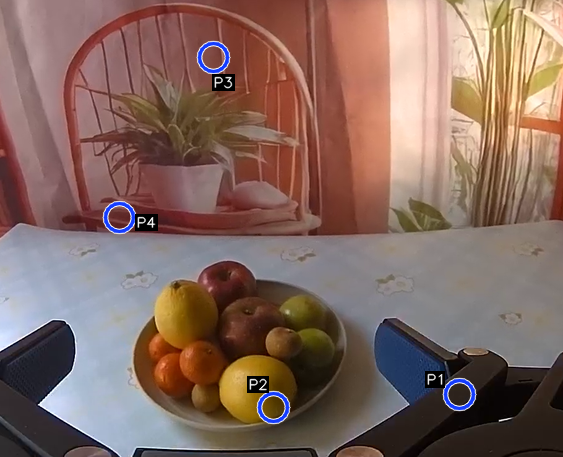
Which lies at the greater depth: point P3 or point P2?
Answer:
Point P3
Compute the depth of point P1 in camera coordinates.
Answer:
8 centimetres
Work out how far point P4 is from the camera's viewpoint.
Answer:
78 centimetres
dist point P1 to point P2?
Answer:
28 centimetres
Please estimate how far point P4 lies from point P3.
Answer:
34 centimetres
